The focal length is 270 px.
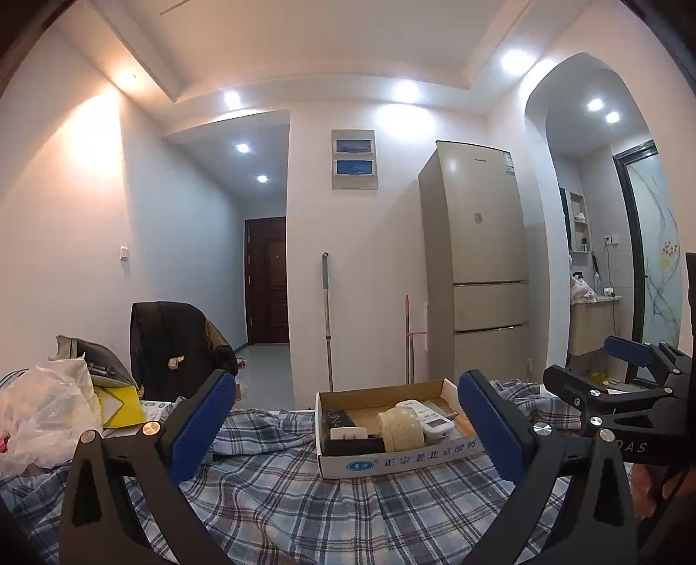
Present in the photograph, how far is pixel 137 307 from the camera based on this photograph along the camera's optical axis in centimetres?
112.6

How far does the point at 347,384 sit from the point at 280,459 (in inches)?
58.53

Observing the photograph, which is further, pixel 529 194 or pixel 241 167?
pixel 241 167

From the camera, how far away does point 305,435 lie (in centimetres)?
36.6

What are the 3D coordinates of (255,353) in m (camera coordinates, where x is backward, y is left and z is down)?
(-3.695, 1.355, 0.888)

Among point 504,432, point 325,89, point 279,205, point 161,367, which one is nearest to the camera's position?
point 504,432

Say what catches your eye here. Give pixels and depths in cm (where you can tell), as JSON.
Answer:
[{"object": "cream round jar", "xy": [399, 431], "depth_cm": 27.4}, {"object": "black box", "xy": [348, 420], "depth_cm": 37.1}, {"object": "shallow cardboard box", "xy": [392, 464], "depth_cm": 26.4}, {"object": "plaid cloth", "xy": [305, 500], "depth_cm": 21.9}, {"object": "dark chair", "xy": [170, 343], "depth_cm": 119.4}, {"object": "white plastic bag", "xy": [44, 413]}]

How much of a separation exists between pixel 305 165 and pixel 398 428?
1.836m

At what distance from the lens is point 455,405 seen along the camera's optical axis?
404mm

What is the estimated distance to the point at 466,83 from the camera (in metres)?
1.434

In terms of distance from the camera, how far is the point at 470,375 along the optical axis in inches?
4.13

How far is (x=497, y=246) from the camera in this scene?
4.175ft

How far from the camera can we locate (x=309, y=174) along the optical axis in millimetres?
1733

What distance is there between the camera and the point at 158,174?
1.776 metres

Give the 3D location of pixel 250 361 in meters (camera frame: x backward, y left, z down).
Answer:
(-3.333, 1.299, 0.908)

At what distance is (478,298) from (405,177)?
100.8 cm

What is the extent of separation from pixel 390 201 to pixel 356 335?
3.084 ft

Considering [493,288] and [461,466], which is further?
[493,288]
